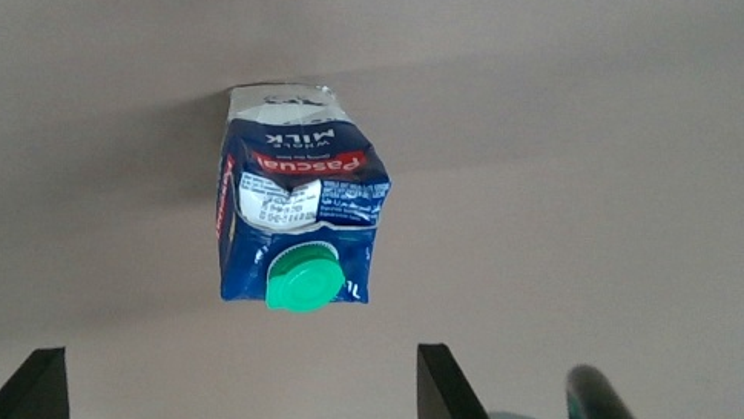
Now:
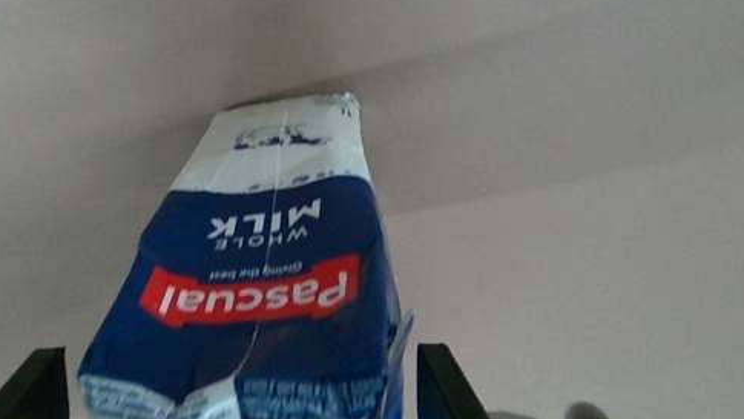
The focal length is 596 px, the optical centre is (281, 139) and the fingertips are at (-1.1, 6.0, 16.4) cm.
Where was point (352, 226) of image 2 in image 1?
[354, 140]
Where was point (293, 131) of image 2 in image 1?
[302, 98]
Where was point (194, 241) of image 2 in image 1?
[261, 142]
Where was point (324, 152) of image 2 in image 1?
[326, 110]
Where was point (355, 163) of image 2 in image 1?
[345, 117]
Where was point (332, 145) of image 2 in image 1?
[329, 107]
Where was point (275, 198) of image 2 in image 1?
[302, 128]
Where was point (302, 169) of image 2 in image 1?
[316, 116]
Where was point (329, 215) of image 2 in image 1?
[340, 136]
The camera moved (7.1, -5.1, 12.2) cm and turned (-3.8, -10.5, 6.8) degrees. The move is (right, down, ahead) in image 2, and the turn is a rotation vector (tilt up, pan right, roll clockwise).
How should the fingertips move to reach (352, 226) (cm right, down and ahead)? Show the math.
Match in image 1: (354, 140)
Lens distortion: small
Corrected for the turn = (354, 140) rotated by (3.8, 10.5, -6.8) degrees = (466, 84)
Shift in y = 84 - 226 = -142 px
Pixels from centre = 84 - 139 = -55 px
Depth = (focal length * move down - pixels from centre * move ahead) / shift = (596 * (-5.1) - (-55) * 12.2) / (-142) = (-3039.6 - (-671)) / (-142) = -2368.6 / (-142) = 16.7 cm
Right of the camera = (x - centre x) * depth / focal length = (352 - 281) * 16.7 / 596 = 2.0 cm
Down from the camera = (y - centre y) * depth / focal length = (226 - 139) * 16.7 / 596 = 2.4 cm
Offset = (right, down, depth) - fingertips = (2.0, 2.4, 16.7) - (-1.1, 6.0, 16.4) = (3.1, -3.6, 0.3) cm
If I closed now, would that point be between the fingertips? no
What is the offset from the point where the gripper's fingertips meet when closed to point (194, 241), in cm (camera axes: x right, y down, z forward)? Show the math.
Match in image 1: (261, 142)
Lens distortion: small
Corrected for the turn = (261, 142) rotated by (3.8, 10.5, -6.8) degrees = (369, 98)
Shift in x = 369 - 194 = 175 px
Pixels from centre = 369 - 281 = 88 px
Depth = (focal length * move right - pixels from centre * move ahead) / shift = (596 * 7.1 - 88 * 12.2) / 175 = (4231.6 - 1073.6) / 175 = 3158 / 175 = 18.0 cm
Right of the camera = (x - centre x) * depth / focal length = (194 - 281) * 18.0 / 596 = -2.6 cm
Down from the camera = (y - centre y) * depth / focal length = (241 - 139) * 18.0 / 596 = 3.1 cm
Offset = (right, down, depth) - fingertips = (-2.6, 3.1, 18.0) - (-1.1, 6.0, 16.4) = (-1.5, -2.9, 1.6) cm
If I closed now, would that point be between the fingertips? no
